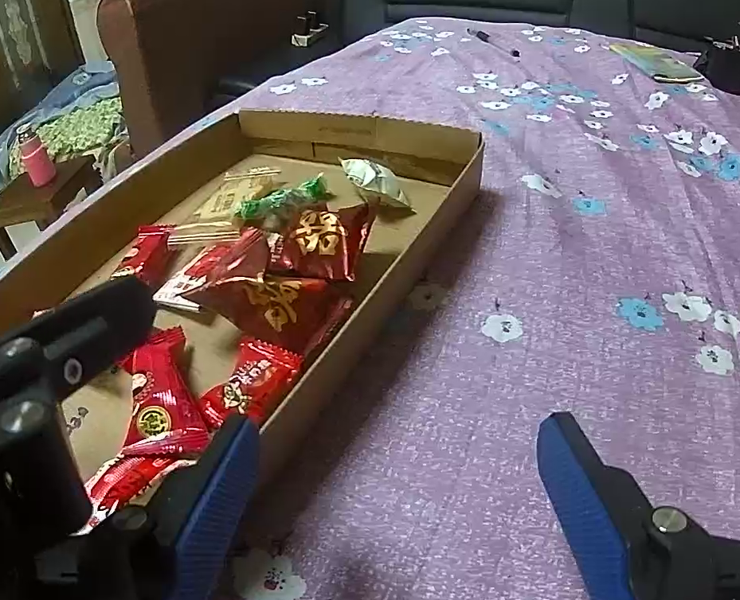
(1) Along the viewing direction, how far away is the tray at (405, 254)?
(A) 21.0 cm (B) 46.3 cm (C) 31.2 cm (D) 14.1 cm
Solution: A
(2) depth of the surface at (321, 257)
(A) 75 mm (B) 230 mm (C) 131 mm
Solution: B
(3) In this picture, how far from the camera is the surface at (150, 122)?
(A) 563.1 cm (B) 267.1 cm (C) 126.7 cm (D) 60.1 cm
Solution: C
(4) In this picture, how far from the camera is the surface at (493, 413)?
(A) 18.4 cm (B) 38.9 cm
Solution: A
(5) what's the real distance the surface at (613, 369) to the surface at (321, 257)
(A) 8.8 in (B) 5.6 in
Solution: B
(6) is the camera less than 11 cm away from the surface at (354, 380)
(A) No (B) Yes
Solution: A
